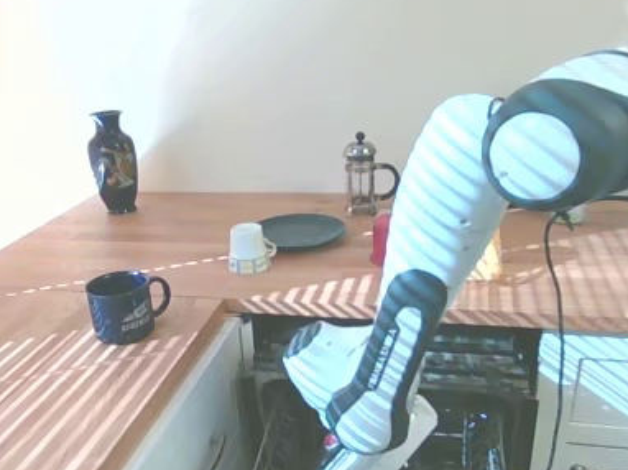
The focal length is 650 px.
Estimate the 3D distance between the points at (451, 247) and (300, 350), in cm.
26.5
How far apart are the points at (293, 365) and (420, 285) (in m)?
0.250
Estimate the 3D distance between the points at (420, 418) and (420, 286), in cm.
35.4
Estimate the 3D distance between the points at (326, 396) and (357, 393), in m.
0.124
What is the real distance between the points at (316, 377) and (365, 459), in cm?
15.7
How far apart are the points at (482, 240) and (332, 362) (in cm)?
26.9
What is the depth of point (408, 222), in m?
0.671
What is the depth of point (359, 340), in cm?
82.6
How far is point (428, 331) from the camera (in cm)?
67.5
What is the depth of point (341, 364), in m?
0.846
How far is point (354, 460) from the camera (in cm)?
89.5
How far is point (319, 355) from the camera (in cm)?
83.8
